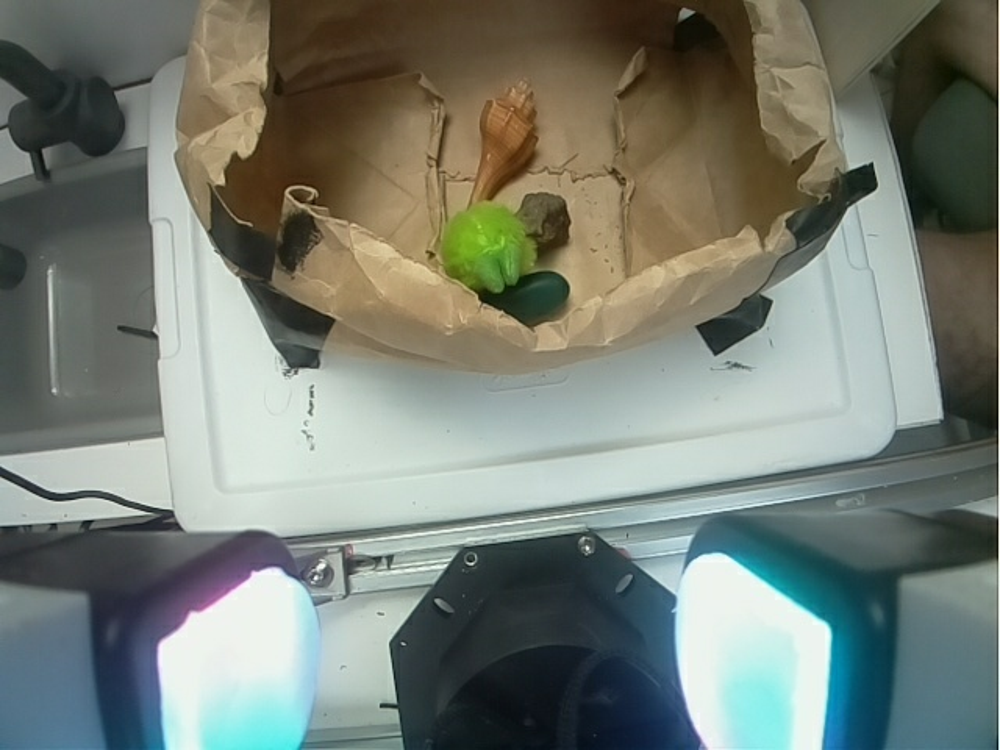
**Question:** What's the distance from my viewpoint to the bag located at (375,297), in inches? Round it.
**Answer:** The bag located at (375,297) sits about 6 in away.

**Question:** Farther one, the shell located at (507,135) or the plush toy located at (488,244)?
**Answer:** The shell, by depth.

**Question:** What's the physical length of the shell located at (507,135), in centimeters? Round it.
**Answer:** Roughly 6 cm at its longest.

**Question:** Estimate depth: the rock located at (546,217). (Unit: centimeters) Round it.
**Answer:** Depth: 27 cm.

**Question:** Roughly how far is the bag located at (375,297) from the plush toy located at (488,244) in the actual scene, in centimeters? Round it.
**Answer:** About 9 cm, straight-line.

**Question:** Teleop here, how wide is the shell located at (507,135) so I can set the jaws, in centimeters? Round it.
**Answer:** roughly 3 cm

